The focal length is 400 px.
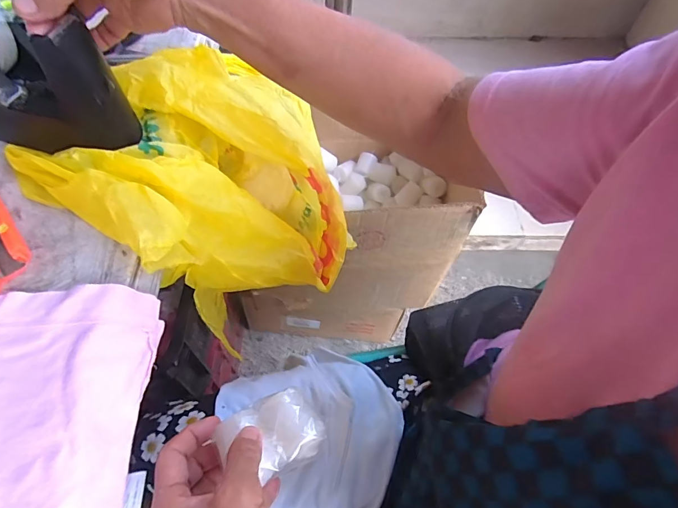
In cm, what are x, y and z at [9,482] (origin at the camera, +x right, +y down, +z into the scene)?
(-18.0, 12.5, 20.4)

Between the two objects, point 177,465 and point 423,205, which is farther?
point 423,205

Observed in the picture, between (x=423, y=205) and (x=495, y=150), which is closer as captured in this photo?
(x=495, y=150)

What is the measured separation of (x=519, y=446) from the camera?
0.202 meters

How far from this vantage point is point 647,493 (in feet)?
0.526

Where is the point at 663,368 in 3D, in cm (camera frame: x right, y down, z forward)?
(13.7, 4.9, 17.8)

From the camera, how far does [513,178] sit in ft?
0.905

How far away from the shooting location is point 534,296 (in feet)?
1.498

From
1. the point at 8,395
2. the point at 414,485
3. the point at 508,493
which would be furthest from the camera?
the point at 414,485

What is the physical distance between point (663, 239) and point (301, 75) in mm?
231

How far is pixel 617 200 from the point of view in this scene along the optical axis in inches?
7.96

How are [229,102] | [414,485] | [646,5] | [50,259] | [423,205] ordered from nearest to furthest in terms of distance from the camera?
[50,259], [414,485], [229,102], [423,205], [646,5]

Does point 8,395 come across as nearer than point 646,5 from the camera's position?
Yes

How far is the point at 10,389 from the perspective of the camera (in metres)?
0.228

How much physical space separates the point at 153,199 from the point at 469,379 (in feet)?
0.924

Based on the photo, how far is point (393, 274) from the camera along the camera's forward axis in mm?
689

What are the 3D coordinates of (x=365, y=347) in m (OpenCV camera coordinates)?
(0.065, 0.243, 1.035)

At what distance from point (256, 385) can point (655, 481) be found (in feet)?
1.053

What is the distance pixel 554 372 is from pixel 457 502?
0.092m

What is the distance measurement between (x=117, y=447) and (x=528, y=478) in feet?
0.762

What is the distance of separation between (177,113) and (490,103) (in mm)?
262

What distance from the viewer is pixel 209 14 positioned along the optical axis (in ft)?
0.852

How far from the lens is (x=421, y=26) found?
1259mm
